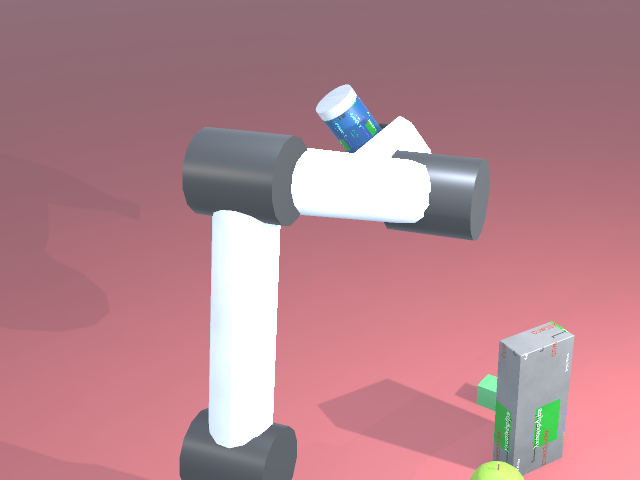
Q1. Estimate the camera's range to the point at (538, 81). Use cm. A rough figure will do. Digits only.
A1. 267

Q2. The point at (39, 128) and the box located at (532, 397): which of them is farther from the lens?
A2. point at (39, 128)

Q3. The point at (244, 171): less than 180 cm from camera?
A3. Yes.

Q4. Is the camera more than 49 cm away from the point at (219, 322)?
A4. Yes.

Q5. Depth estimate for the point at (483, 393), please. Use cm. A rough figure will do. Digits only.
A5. 124

